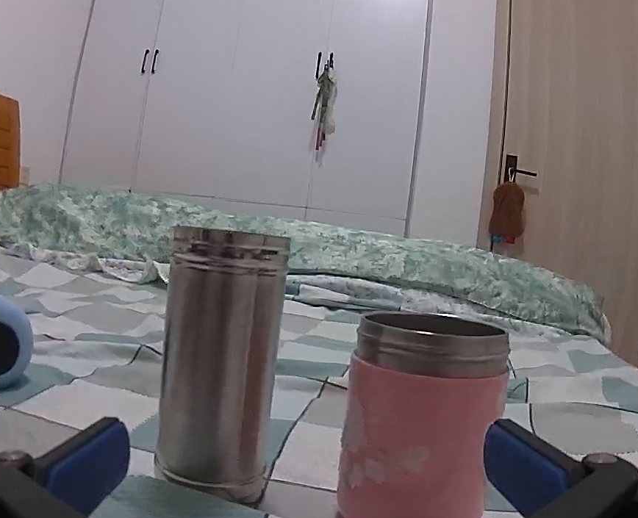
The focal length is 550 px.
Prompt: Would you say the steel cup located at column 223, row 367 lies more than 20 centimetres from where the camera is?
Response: yes

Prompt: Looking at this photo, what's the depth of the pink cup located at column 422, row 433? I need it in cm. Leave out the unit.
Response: 23.7

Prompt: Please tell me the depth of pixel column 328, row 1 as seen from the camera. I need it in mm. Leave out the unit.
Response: 2361

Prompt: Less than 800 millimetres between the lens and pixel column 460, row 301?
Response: no

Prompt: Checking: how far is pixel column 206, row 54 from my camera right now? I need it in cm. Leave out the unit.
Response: 245.6

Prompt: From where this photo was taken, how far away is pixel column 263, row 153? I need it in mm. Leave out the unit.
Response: 2416

